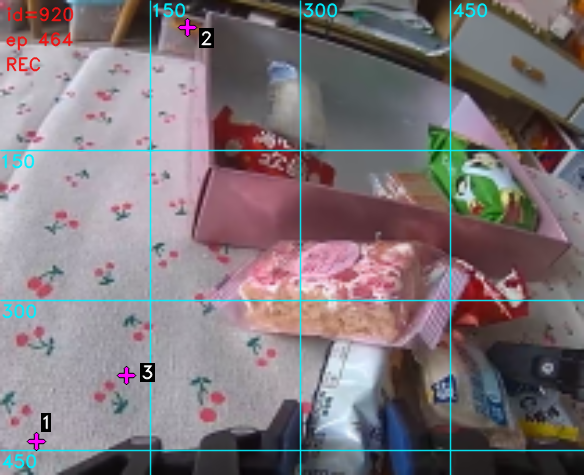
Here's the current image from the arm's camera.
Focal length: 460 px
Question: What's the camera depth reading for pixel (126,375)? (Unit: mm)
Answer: Approx. 162 mm

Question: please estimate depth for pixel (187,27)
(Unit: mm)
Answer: Approx. 986 mm

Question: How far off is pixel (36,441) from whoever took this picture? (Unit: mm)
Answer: Approx. 131 mm

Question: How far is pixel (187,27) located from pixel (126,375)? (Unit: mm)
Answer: Approx. 1009 mm

